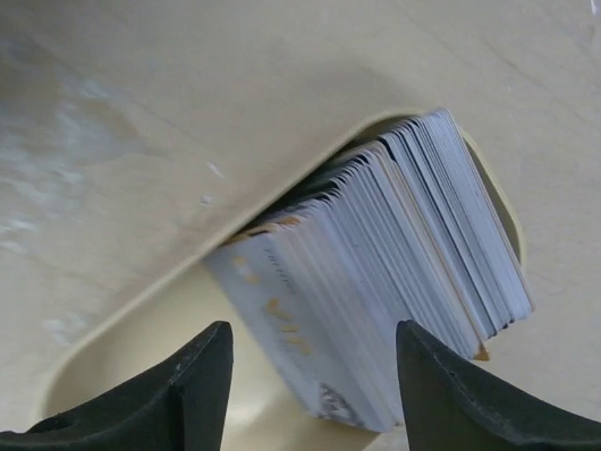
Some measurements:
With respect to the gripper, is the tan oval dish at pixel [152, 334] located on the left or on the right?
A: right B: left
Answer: B
